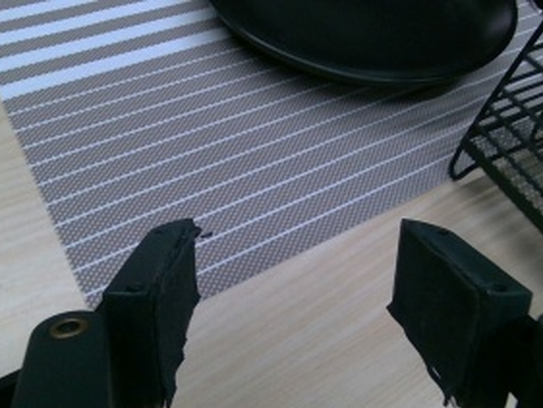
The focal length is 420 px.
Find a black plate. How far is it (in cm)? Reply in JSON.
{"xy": [375, 37], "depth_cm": 27.3}
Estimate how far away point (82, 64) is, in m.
0.243
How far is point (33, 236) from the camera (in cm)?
18.6
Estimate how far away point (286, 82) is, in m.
0.252
